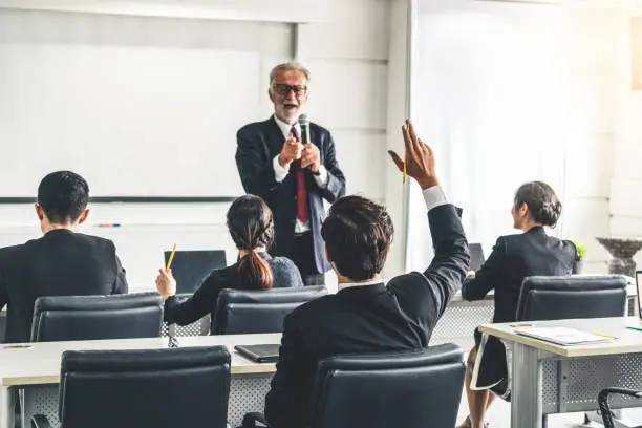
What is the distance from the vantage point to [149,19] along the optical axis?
6.31 metres

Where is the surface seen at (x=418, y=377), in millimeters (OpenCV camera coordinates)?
(221, 371, 2154)

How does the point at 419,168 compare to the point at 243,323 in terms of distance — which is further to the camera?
the point at 243,323

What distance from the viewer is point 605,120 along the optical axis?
25.2ft

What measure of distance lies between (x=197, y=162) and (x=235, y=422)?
144 inches

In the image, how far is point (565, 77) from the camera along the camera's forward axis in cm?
752

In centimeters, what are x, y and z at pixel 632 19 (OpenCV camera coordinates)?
(238, -149, 723)

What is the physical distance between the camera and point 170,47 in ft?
21.0

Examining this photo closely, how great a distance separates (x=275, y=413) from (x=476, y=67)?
518 centimetres

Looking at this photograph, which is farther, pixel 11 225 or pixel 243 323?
pixel 11 225

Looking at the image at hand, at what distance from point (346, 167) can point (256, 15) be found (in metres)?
1.32

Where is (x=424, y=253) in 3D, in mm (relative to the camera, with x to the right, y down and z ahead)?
(751, 286, 6883)

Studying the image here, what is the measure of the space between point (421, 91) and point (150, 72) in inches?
75.1

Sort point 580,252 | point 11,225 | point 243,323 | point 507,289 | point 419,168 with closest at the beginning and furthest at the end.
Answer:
point 419,168 → point 243,323 → point 507,289 → point 580,252 → point 11,225

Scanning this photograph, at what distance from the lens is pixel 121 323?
309 cm

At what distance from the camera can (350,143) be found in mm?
6988

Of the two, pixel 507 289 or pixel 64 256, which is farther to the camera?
pixel 507 289

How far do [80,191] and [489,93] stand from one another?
4220mm

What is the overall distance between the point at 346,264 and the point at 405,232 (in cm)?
460

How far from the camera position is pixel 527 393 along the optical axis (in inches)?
132

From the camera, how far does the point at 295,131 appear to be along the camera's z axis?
4.43m

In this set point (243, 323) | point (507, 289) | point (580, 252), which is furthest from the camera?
point (580, 252)

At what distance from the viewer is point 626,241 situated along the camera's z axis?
214 inches
